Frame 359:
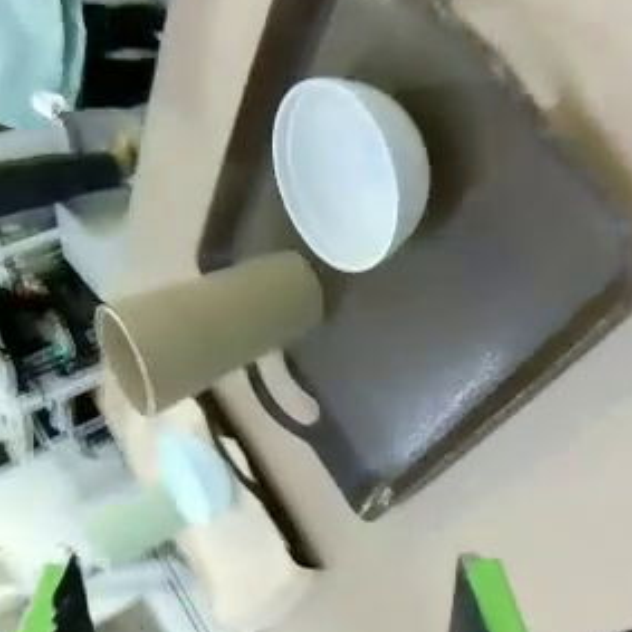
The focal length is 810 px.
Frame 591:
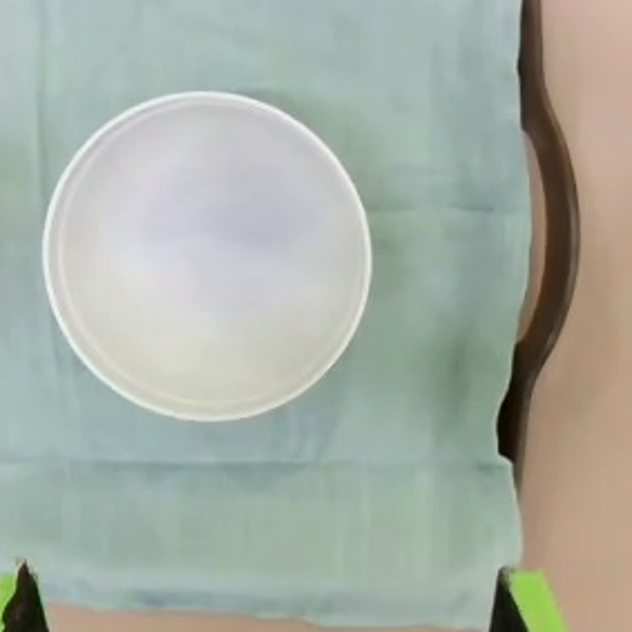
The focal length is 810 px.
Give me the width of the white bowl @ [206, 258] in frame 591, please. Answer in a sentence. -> For the white bowl @ [206, 258] in frame 591, the width is 11.5 centimeters.
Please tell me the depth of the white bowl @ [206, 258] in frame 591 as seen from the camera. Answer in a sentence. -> The white bowl @ [206, 258] in frame 591 sits 31.3 centimeters from the camera.
